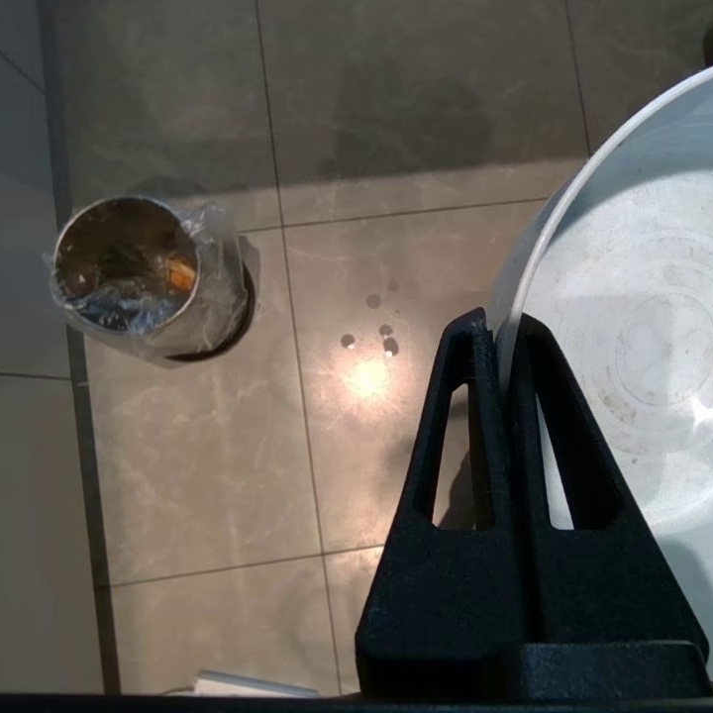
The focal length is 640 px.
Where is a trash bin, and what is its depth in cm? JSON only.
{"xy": [139, 277], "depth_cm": 96.5}
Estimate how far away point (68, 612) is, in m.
0.933
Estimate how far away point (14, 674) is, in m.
0.791
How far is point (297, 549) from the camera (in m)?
1.143
